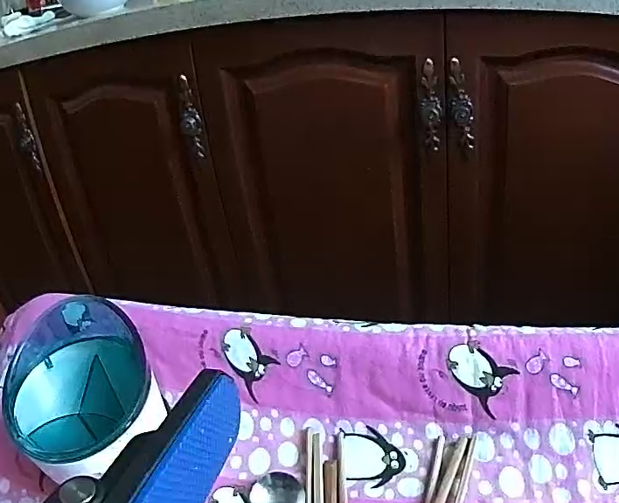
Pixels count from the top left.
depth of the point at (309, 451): 0.40 m
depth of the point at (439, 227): 0.88 m
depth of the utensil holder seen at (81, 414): 0.38 m
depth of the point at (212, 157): 0.91 m
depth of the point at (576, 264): 0.85 m
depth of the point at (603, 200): 0.77 m
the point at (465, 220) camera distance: 0.86 m
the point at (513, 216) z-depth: 0.84 m
